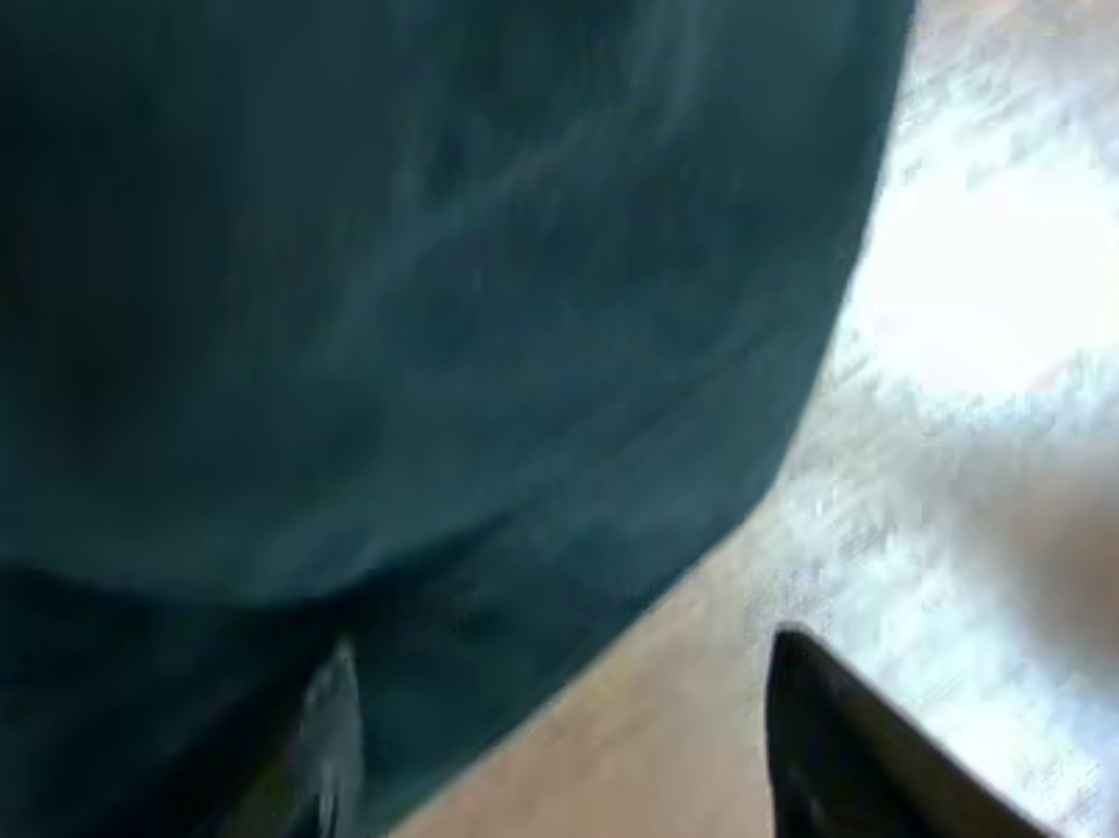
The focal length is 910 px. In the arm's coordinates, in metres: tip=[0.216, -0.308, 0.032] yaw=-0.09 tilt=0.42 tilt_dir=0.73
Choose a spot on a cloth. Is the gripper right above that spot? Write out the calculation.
Cloth: at (292, 251)
Spot straight below the gripper: (477, 535)
Offset right in the picture: about -0.026 m
Offset up in the picture: about 0.044 m
Picture right, in the arm's axes = (cos(yaw), sin(yaw)) = (cos(-0.09), sin(-0.09)) = (0.996, -0.090)
Picture up, in the arm's axes = (-sin(yaw), cos(yaw)) = (0.090, 0.996)
Move = offset right * picture right + offset up * picture up = -0.026 * (0.996, -0.090) + 0.044 * (0.090, 0.996) = (-0.022, 0.046) m
Target = tip + move = (0.216, -0.308) + (-0.022, 0.046) = (0.194, -0.262) m
Length of the move = sqrt((-0.022)^2 + 0.046^2) = 0.051 m
Lined up (within 0.02 m)? 0.051 >= 0.02, so no
